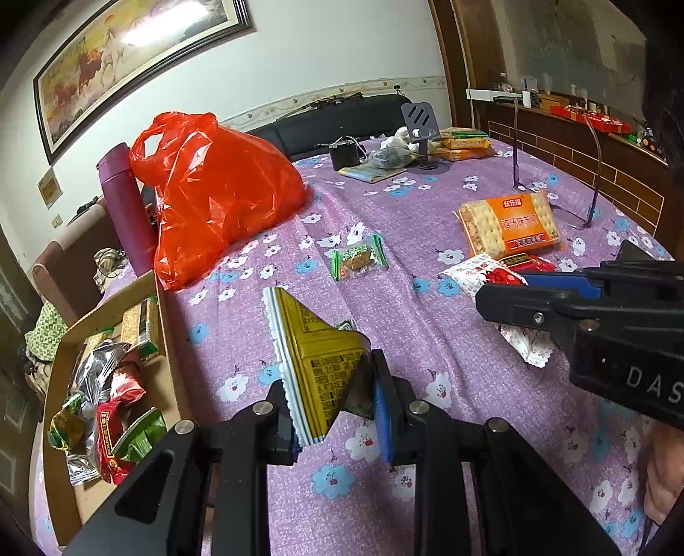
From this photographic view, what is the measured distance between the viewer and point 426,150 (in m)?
0.42

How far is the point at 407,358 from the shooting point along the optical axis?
166 millimetres

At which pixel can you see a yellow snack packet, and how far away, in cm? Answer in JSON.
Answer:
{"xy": [316, 364], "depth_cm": 8.1}

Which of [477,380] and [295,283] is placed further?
[295,283]

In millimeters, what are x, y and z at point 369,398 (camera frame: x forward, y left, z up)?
(104, -12, -47)

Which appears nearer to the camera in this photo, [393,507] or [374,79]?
[393,507]

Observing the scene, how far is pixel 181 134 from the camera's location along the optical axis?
0.836 feet

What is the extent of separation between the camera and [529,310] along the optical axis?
0.282 ft

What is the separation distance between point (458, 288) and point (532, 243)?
9.0 cm

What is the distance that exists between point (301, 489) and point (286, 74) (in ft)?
5.93

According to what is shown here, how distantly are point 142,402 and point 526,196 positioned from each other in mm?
409

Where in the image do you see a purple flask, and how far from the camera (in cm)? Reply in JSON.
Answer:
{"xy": [124, 205], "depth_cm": 29.0}

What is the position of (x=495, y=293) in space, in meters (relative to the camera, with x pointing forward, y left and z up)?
(0.105, -0.070, -0.002)

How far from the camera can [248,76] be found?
1143 millimetres

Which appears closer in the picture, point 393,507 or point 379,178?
point 393,507

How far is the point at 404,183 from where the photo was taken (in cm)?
37.6

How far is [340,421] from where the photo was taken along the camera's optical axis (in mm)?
142

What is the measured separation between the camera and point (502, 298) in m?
0.10

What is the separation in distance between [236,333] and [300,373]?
0.531ft
